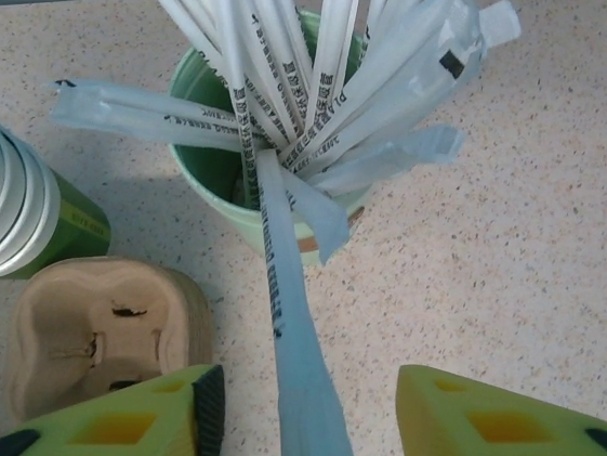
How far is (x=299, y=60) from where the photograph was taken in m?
0.208

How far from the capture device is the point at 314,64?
0.204 meters

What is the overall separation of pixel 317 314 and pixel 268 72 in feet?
0.614

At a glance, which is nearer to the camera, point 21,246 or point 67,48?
point 21,246

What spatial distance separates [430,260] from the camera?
0.329 metres

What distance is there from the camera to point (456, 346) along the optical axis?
1.031 feet

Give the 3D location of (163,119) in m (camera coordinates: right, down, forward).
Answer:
(-0.059, -0.046, 0.179)

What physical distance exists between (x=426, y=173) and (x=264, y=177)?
0.624 feet

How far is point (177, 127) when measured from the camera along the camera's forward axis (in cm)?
18.6

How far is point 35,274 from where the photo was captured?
26.2cm

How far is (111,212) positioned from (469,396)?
334 millimetres

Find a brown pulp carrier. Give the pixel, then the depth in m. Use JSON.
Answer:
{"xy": [94, 327], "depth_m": 0.273}

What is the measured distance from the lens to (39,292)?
0.242 m

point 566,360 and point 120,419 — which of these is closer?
point 120,419

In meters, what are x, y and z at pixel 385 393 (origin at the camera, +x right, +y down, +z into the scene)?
(0.060, 0.121, 0.309)

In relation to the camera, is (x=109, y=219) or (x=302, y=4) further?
(x=302, y=4)

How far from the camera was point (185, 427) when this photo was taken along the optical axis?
2.68 inches

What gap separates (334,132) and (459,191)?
181mm
